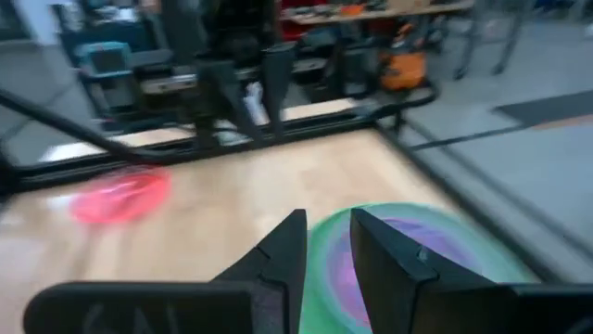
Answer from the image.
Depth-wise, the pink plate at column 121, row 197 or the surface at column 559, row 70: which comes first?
pink plate at column 121, row 197
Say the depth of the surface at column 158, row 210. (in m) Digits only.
0.487
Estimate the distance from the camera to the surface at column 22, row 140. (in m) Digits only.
2.383
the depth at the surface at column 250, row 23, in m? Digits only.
0.264
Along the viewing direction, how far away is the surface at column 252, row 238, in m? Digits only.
0.424
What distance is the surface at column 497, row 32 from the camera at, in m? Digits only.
3.302
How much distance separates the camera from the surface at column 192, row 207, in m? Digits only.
0.487
